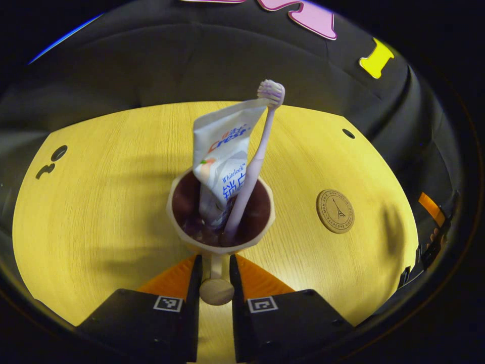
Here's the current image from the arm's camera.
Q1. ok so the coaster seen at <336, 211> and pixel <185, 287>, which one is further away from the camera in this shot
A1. The coaster seen at <336, 211>.

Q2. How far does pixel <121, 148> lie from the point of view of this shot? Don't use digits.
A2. Twenty-two centimetres.

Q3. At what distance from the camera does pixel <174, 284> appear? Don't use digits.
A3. Eight centimetres.

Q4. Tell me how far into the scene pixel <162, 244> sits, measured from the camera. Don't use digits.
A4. Sixteen centimetres.

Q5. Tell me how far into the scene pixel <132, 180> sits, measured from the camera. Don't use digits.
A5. Twenty centimetres.

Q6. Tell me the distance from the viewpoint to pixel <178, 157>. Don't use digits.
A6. Twenty-four centimetres.

